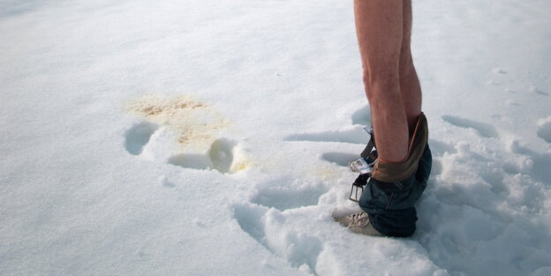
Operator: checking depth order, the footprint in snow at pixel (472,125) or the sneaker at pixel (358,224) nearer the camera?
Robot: The sneaker.
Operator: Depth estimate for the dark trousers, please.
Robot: About 2.03 m.
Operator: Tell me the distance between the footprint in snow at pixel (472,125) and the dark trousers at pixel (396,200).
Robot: About 0.85 m.
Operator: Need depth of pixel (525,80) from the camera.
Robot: About 3.06 m.
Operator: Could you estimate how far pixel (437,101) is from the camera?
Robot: About 2.88 m.
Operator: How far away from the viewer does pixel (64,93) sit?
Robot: About 2.79 m.
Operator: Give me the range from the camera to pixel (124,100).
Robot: About 2.75 m.
